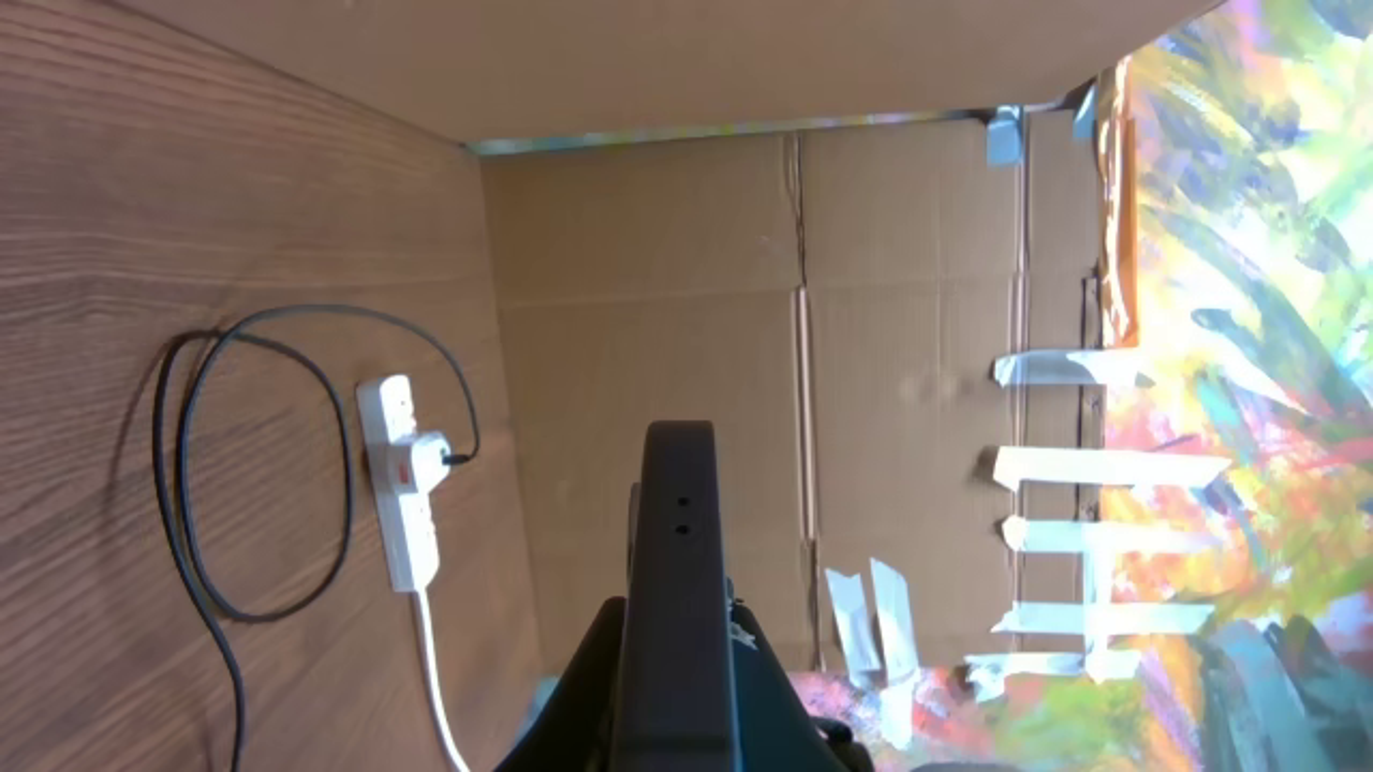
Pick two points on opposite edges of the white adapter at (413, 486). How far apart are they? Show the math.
True size ≈ 20.5 cm
Endpoints: (396, 377), (428, 582)
Size in the image = √((428 − 396)² + (582 − 377)²) = 207 px
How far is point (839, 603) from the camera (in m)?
1.05
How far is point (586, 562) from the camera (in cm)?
107.0
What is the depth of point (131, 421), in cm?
39.0
